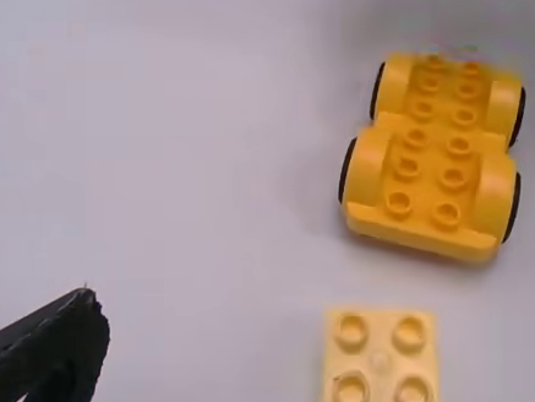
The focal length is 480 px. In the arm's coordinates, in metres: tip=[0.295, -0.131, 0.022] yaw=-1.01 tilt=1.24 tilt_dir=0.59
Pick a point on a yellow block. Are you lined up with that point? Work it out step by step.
Yellow block: pixel (382, 357)
Going straight down, the gripper lands at: (345, 387)
Gap right in the image ≈ 0.011 m
Gap up in the image ≈ 0.008 m
Image right, in the arm's axes = (cos(yaw), sin(yaw)) = (cos(-1.01), sin(-1.01)) = (0.532, -0.847)
Image up, in the arm's axes = (-sin(yaw), cos(yaw)) = (0.847, 0.532)
Move = gap right × image right + gap up × image up = 0.011 × (0.532, -0.847) + 0.008 × (0.847, 0.532) = (0.013, -0.005) m
Goal = tip + move = (0.295, -0.131) + (0.013, -0.005) = (0.308, -0.136) m
Distance to move = √(0.013² + (-0.005)²) = 0.014 m
Lined up (within 0.02 m)? 0.014 < 0.02, so yes
